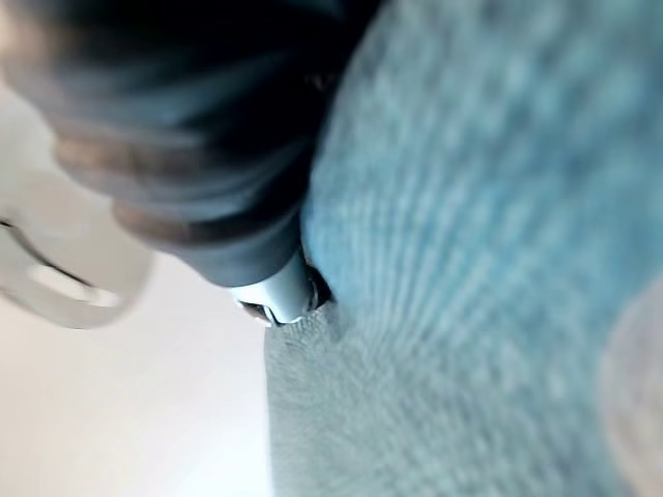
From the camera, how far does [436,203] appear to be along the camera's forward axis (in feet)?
0.196

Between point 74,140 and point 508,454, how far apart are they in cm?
10.5

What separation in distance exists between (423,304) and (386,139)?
36mm

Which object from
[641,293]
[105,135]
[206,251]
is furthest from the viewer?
[206,251]

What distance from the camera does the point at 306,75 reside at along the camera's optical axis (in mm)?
63

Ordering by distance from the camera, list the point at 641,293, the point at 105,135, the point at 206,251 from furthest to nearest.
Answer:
1. the point at 206,251
2. the point at 105,135
3. the point at 641,293

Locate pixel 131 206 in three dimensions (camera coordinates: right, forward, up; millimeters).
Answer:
(-44, 78, 13)

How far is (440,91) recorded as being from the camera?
0.174ft

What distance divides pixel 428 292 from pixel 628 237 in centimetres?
3.7

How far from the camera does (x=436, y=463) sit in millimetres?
85

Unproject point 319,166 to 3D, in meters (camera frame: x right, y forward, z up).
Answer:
(0.001, 0.080, 0.024)

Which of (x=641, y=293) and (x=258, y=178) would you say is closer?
(x=641, y=293)

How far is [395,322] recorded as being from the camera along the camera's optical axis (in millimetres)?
86

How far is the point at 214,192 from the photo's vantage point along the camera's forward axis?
0.072 metres

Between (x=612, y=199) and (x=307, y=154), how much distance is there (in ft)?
0.187

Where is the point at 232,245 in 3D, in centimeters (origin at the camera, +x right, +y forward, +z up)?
(-2.2, 8.7, 0.5)

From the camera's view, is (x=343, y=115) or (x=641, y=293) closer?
(x=641, y=293)

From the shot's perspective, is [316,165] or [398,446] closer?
[316,165]

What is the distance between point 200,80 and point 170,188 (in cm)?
2.7

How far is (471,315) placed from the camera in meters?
0.061

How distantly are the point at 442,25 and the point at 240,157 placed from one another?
0.040 m

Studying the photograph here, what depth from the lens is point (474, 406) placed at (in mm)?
67

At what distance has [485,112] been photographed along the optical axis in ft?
0.161
